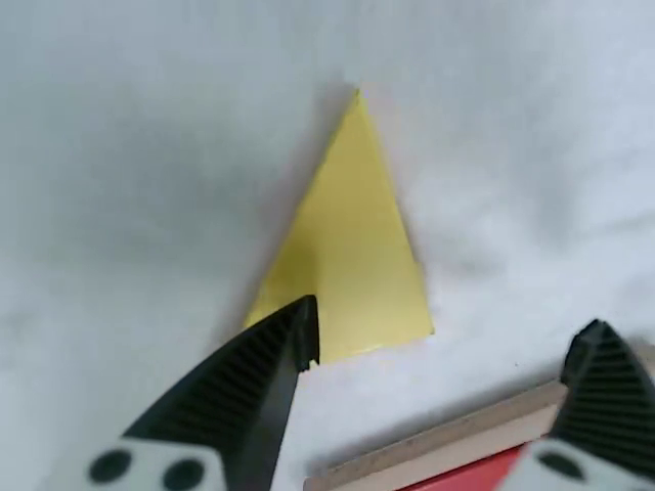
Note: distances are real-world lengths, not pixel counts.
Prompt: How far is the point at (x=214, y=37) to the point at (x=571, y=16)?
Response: ~93 mm.

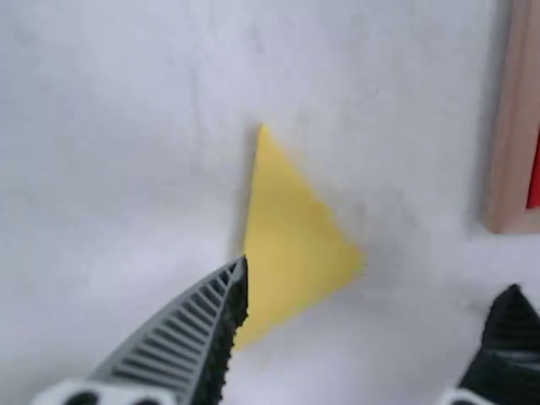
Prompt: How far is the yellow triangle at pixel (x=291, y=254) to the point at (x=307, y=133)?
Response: ~48 mm.

